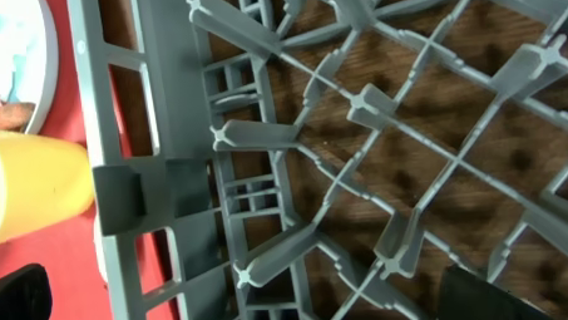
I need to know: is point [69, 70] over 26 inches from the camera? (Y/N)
N
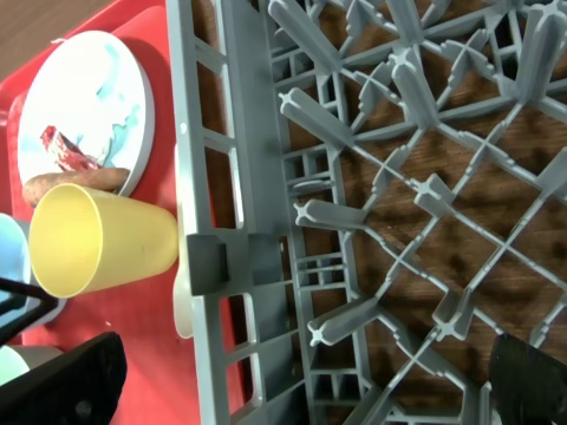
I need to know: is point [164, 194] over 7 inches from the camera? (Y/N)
Y
